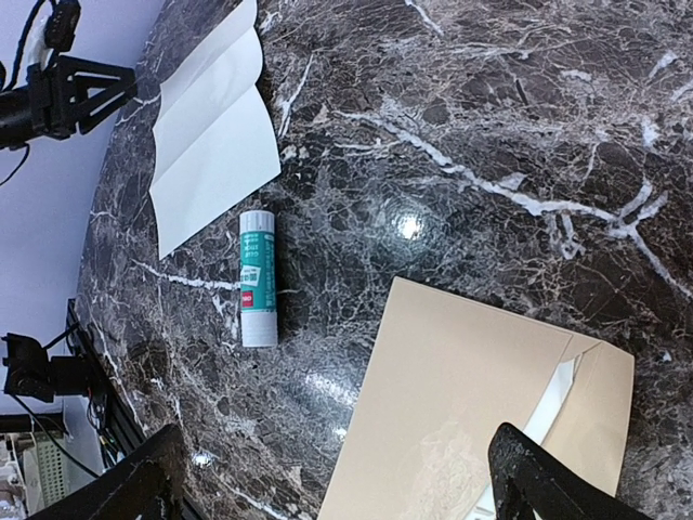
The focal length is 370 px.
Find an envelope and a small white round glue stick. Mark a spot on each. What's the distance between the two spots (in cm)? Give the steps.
Envelope: at (460, 367), depth ≈ 16.5 cm
Small white round glue stick: at (258, 287), depth ≈ 23.0 cm
Gap in the image plane ≈ 11.4 cm
Depth gap = 23.0 - 16.5 = 6.5 cm
Straight-line distance = √(gap in the image plane² + depth gap²) = √(11.4² + 6.5²) = 13.1 cm
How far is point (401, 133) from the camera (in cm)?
20.2
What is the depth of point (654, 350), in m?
0.114
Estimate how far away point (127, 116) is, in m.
0.506
